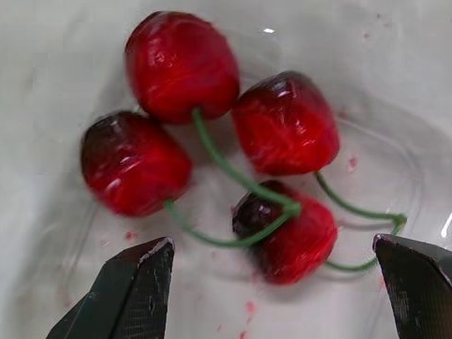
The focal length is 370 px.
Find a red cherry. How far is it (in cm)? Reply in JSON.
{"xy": [181, 62], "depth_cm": 9.5}
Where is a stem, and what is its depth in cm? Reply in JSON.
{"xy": [239, 243], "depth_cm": 11.3}
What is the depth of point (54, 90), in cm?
11.5
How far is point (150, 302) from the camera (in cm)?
8.0
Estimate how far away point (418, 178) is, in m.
0.122
